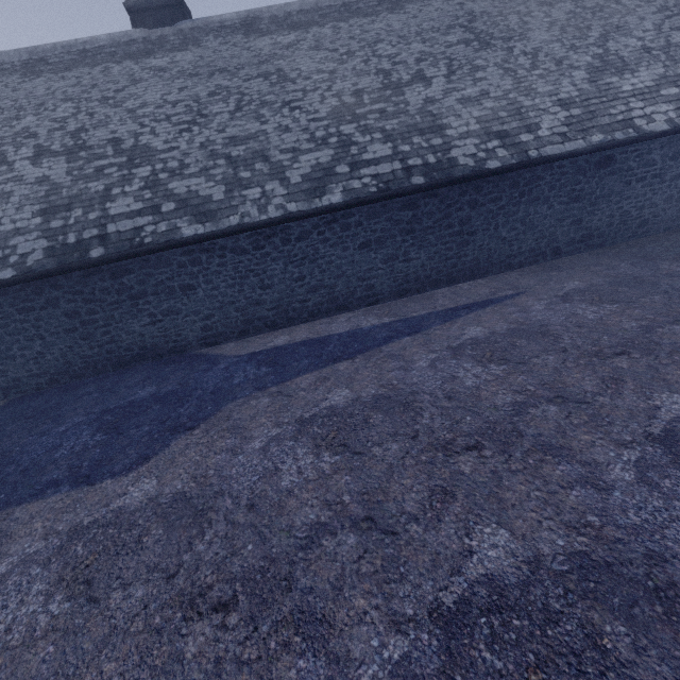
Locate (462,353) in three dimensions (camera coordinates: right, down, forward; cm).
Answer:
(238, 26, 658)

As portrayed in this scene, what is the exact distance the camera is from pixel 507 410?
496 cm

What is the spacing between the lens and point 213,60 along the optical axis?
36.2 ft

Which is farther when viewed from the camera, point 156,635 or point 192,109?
point 192,109

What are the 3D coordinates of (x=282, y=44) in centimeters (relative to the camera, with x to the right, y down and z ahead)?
(-191, -978, 1124)

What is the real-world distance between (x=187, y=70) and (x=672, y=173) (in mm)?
14949

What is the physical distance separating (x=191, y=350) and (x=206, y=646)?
7339 mm

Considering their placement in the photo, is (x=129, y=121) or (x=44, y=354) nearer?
(x=44, y=354)

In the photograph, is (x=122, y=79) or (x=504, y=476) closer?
(x=504, y=476)

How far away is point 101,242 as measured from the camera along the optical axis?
8039mm

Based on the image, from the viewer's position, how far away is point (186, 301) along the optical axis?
8789 millimetres

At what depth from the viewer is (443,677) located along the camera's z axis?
8.43 ft

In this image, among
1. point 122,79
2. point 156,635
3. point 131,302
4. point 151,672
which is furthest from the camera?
point 122,79

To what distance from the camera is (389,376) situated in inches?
250

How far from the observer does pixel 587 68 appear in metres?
10.1

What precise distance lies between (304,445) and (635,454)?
13.6 ft

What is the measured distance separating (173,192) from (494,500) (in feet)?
30.8

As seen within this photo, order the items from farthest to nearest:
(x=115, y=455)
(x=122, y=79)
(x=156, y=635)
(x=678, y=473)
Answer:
(x=122, y=79) → (x=115, y=455) → (x=678, y=473) → (x=156, y=635)

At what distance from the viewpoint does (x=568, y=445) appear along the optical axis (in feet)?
13.8

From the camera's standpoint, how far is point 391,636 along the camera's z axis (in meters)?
2.85

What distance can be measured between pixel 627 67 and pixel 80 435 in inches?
677

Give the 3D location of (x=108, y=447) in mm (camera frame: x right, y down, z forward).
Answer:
(-4131, 1928, 6078)

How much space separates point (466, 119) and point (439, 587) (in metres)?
10.8
